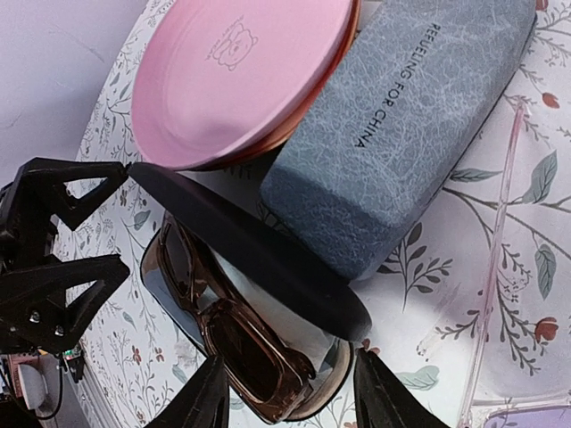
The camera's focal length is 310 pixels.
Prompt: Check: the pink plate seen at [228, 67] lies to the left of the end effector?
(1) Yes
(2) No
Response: (1) Yes

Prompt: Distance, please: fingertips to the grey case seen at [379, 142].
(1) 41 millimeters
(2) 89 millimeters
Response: (2) 89 millimeters

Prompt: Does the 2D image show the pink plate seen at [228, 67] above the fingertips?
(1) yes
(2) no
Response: (1) yes

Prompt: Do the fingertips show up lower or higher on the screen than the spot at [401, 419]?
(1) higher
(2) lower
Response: (1) higher

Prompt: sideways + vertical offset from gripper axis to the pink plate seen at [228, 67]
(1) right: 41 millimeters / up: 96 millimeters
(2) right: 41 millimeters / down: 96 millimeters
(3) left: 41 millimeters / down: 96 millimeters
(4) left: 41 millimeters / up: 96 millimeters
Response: (4) left: 41 millimeters / up: 96 millimeters

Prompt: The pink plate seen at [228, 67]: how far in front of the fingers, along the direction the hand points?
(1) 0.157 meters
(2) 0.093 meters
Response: (1) 0.157 meters

